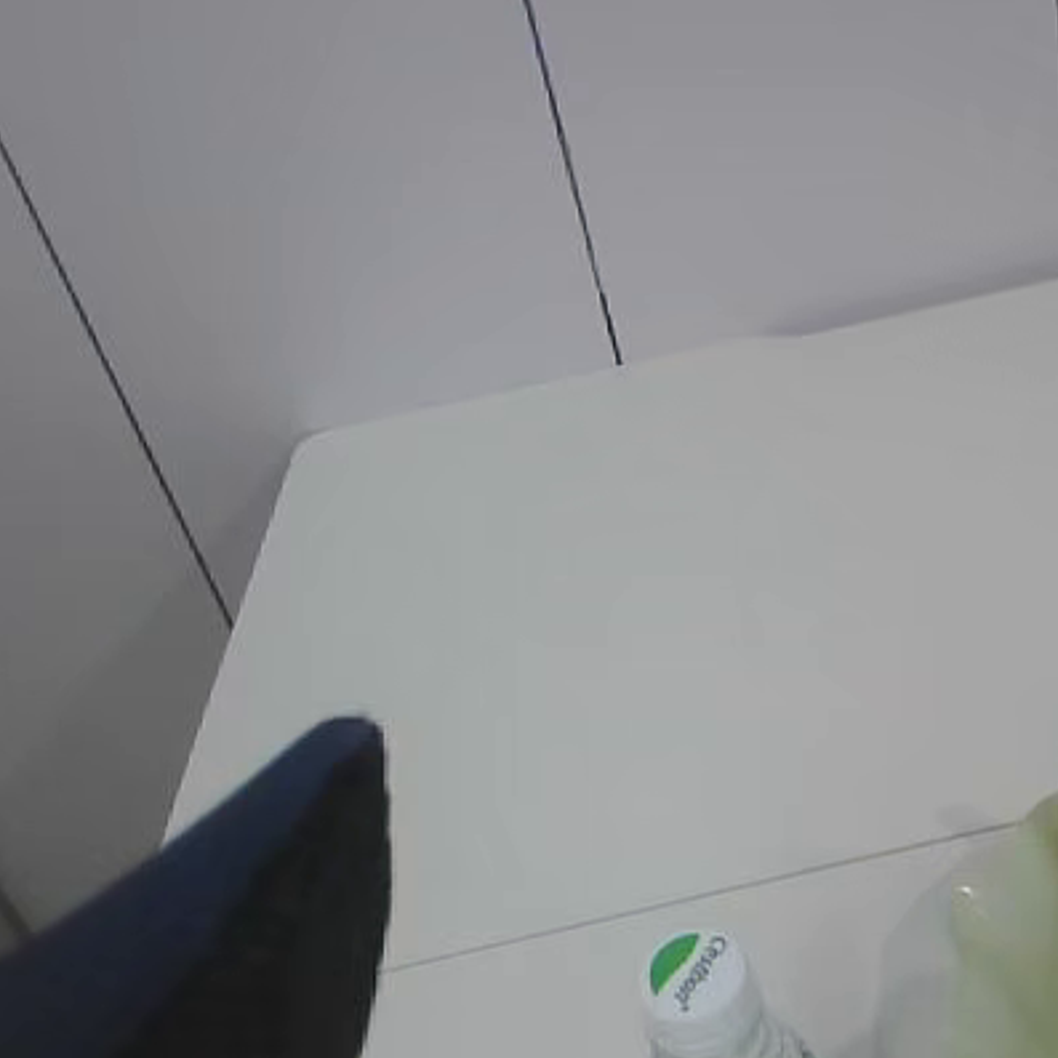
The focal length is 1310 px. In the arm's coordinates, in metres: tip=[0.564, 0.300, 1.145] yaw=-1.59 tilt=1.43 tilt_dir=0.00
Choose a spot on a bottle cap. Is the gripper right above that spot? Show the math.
Bottle cap: pixel (702, 992)
Spot straight below the gripper: below the picture
Offset right in the picture ≈ -0.037 m
Offset up in the picture ≈ 0.151 m
Picture right, in the arm's axes = (cos(yaw), sin(yaw)) = (cos(-1.59), sin(-1.59)) = (-0.019, -1.000)
Picture up, in the arm's axes = (-sin(yaw), cos(yaw)) = (1.000, -0.019)
Move = offset right × picture right + offset up × picture up = -0.037 × (-0.019, -1.000) + 0.151 × (1.000, -0.019) = (0.152, 0.034) m
Goal = tip + move = (0.564, 0.300) + (0.152, 0.034) = (0.716, 0.334) m
Length of the move = √(0.152² + 0.034²) = 0.156 m
Lined up (within 0.02 m)? 0.156 ≥ 0.02, so no
